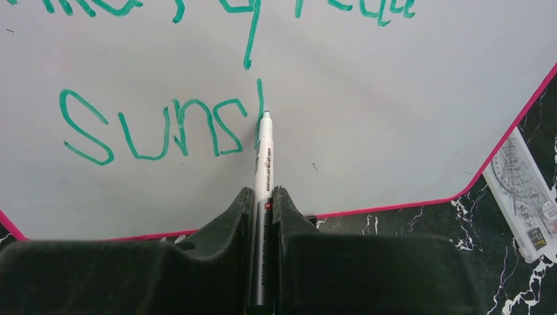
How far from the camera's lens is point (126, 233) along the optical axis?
0.792ft

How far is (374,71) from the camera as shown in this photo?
0.18m

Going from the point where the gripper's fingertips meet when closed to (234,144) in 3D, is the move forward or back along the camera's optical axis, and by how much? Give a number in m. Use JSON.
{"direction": "forward", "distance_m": 0.054}

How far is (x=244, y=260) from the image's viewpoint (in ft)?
0.31

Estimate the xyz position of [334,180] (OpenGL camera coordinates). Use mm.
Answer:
(48, -17, -248)

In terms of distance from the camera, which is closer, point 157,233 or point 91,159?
point 91,159

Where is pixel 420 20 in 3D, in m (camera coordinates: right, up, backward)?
(0.084, 0.083, -0.168)

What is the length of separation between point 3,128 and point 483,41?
0.987ft

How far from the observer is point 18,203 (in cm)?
20.0

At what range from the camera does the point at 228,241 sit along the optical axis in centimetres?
7.7

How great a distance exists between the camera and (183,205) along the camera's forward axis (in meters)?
0.23

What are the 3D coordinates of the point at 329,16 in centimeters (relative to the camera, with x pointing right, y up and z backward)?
(2.8, 8.0, -15.7)

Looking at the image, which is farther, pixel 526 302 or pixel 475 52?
pixel 526 302

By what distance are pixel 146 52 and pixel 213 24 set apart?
0.04 metres

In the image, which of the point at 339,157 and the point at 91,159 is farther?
the point at 339,157

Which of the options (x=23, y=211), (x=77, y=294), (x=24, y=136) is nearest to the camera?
(x=77, y=294)

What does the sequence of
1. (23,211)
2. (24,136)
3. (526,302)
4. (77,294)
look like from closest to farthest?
(77,294) → (24,136) → (23,211) → (526,302)

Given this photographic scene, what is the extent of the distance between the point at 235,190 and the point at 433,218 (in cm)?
24.2

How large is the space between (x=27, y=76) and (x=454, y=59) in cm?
25.6

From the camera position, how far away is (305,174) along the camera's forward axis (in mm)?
238

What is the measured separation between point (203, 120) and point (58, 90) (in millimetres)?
80

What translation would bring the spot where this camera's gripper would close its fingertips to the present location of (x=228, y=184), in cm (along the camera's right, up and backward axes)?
(-3.3, -0.1, -7.9)

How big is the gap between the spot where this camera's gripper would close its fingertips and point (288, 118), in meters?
0.07

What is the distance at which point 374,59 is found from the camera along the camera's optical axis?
17.9 centimetres

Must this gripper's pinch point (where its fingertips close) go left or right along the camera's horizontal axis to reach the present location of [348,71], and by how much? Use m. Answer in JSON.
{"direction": "right", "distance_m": 0.052}

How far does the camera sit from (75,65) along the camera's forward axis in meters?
0.15

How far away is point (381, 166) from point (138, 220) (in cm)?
21.2
